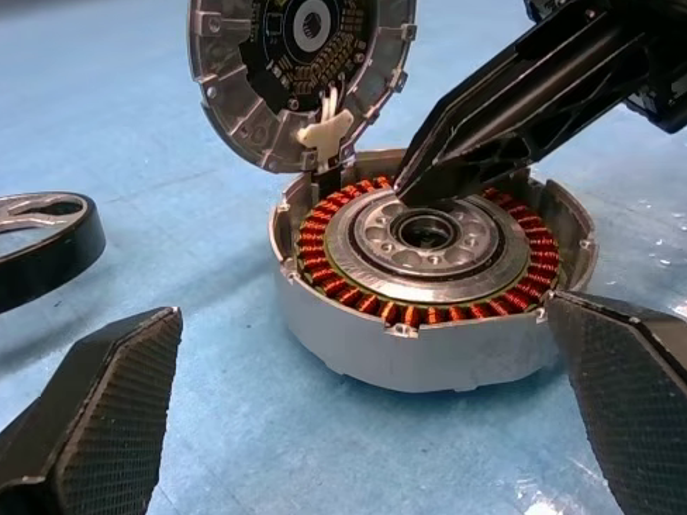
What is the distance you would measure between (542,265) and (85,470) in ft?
0.39

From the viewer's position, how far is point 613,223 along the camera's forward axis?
0.723 ft

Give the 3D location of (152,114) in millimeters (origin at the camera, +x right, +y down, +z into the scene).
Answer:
(-102, -77, 291)

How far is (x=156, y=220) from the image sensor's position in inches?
8.54

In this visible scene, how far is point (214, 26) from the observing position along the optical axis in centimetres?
12.9

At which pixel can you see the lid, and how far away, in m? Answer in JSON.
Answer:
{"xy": [304, 33], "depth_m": 0.152}

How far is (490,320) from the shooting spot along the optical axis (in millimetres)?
125

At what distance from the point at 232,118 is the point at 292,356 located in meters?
0.07

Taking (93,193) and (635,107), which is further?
(93,193)

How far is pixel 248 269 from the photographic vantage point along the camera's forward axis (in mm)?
197

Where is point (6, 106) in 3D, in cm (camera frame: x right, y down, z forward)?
(-18.9, -8.5, 29.6)

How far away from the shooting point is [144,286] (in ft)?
0.62

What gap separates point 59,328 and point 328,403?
89mm

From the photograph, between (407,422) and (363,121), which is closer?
(407,422)

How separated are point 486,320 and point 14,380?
12.9 centimetres

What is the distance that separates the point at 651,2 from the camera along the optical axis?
125mm

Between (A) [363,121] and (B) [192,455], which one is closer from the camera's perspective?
(B) [192,455]

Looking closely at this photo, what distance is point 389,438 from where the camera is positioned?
0.465ft
